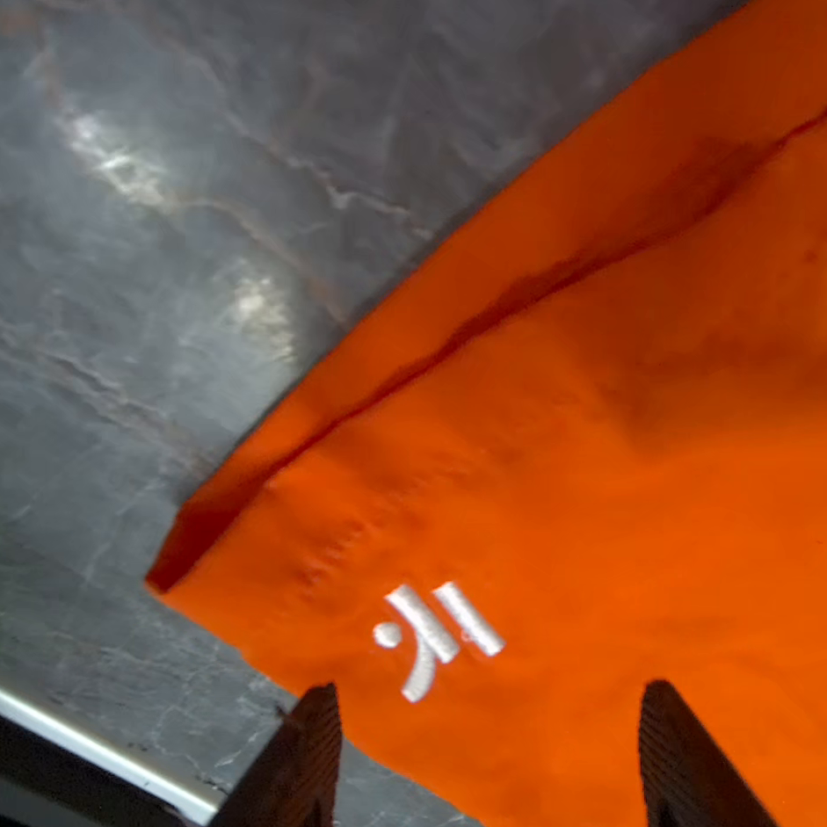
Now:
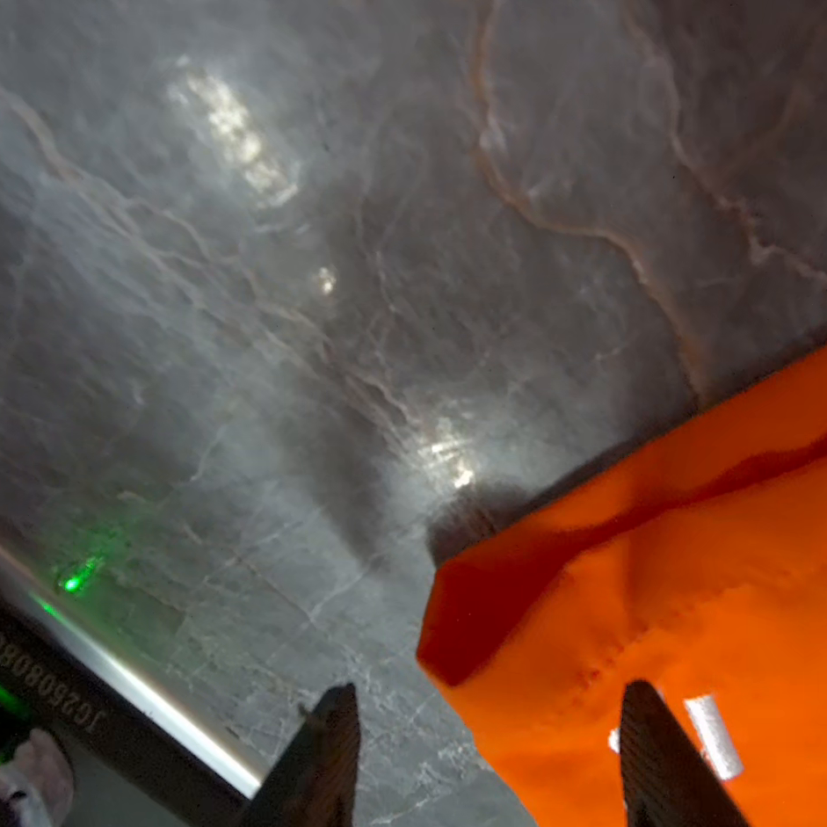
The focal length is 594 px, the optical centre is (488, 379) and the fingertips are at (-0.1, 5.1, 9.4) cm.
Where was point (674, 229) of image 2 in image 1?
[263, 190]
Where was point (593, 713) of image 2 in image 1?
[327, 607]
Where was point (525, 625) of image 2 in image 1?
[233, 537]
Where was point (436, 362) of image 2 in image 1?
[110, 331]
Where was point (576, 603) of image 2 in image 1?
[283, 513]
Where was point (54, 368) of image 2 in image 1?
out of view
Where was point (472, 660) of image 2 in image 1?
[182, 572]
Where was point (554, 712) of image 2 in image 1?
[282, 609]
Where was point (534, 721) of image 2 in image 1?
[267, 618]
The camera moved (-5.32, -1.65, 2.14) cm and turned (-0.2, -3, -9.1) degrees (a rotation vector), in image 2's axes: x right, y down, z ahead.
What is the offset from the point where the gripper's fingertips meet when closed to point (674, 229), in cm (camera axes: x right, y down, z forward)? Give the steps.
Same point in image 1: (263, 190)
Lens distortion: small
Corrected for the turn = (263, 190) rotated by (0.2, 3, 9.1) degrees = (330, 161)
Shift in x = 330 - 674 = -344 px
Pixels from centre = 330 - 488 = -158 px
Depth = (focal length · move right - pixels from centre · move ahead) / shift = (594 · (-5.32) - (-158) · 2.14) / (-344) = (-3160.08 - (-338.12)) / (-344) = -2821.96 / (-344) = 8.2 cm
Right of the camera ≈ 2.6 cm
Down from the camera ≈ -1.9 cm
Offset = (right, down, depth) - fingertips = (2.6, -1.9, 8.2) - (-0.1, 5.1, 9.4) = (2.7, -7.0, -1.2) cm
Between the fingers? no
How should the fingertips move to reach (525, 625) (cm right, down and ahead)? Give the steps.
Same point in image 1: (233, 537)
Lens distortion: small
Corrected for the turn = (233, 537) rotated by (0.2, 3, 9.1) degrees = (248, 492)
Shift in x = 248 - 525 = -277 px
Pixels from centre = 248 - 488 = -240 px
Depth = (focal length · move right - pixels from centre · move ahead) / shift = (594 · (-5.32) - (-240) · 2.14) / (-277) = (-3160.08 - (-513.6)) / (-277) = -2646.48 / (-277) = 9.6 cm
Right of the camera ≈ 0.6 cm
Down from the camera ≈ 3.7 cm
Offset = (right, down, depth) - fingertips = (0.6, 3.7, 9.6) - (-0.1, 5.1, 9.4) = (0.7, -1.4, 0.2) cm
Between the fingers? maybe
